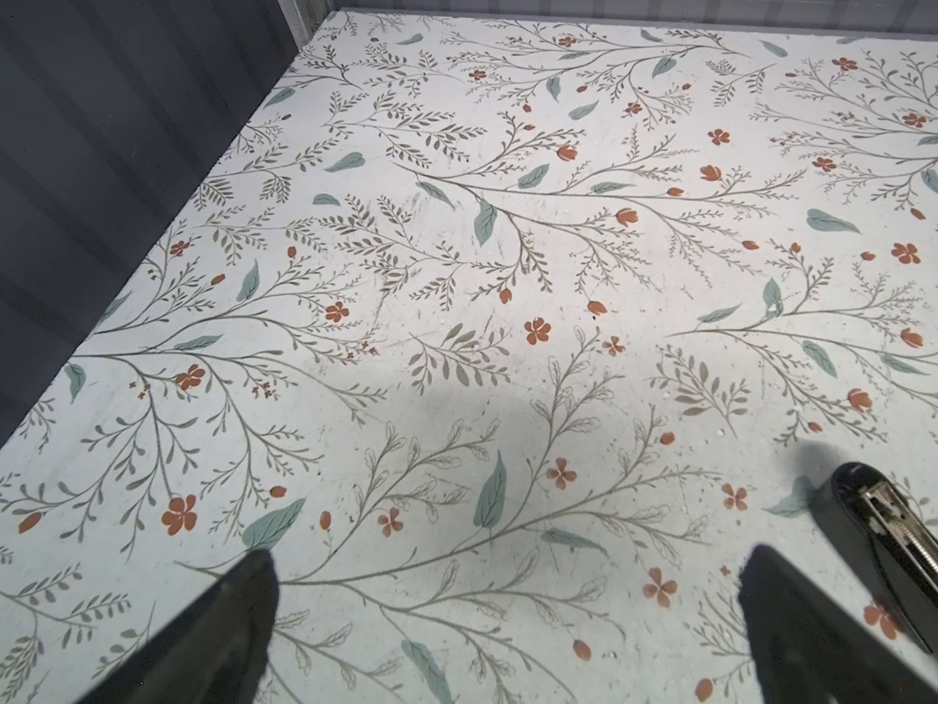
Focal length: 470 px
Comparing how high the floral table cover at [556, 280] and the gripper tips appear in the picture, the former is higher.
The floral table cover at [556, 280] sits 22.0 centimeters from the gripper's fingertips.
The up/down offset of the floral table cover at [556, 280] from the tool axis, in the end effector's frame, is 3.4 centimeters down.
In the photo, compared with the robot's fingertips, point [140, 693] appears lower.
